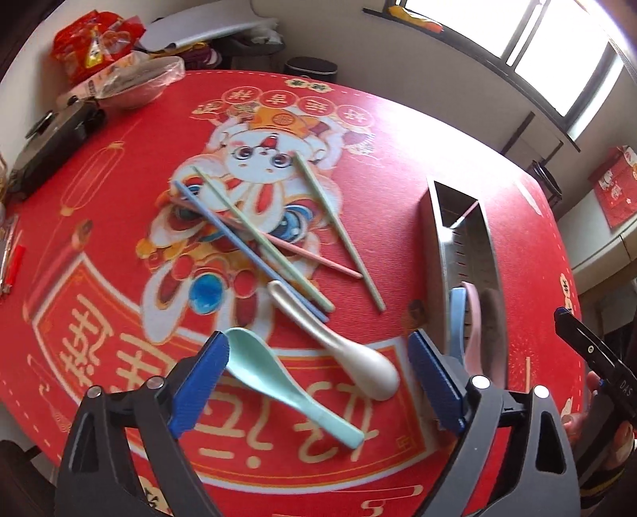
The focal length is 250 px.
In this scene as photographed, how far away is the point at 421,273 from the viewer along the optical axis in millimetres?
258

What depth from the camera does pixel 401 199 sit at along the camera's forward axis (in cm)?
30.3

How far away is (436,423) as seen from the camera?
0.186 meters

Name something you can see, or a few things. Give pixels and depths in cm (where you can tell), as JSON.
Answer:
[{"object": "steel tray", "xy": [434, 239], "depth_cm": 24.7}, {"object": "white spoon", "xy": [339, 346], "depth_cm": 19.7}, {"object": "mint spoon", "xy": [275, 378], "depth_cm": 17.7}, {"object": "bowl", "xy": [135, 84]}]

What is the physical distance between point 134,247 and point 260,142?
0.703 ft

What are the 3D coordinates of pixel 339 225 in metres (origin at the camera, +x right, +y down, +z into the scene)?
(0.024, -0.042, 0.259)

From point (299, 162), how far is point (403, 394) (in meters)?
0.294

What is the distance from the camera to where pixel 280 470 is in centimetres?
15.0

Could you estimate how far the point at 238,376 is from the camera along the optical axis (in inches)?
6.61

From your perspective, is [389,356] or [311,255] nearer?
[389,356]

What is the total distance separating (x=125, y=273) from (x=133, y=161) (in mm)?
186

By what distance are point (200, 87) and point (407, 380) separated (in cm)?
60.9

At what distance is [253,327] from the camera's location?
20.3 cm

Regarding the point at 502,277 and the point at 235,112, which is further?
the point at 235,112

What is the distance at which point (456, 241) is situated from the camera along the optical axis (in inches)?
11.41

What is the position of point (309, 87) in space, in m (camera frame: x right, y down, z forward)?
(-0.016, -0.372, 0.416)

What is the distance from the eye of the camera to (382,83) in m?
0.942

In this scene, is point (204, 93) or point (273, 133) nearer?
point (273, 133)
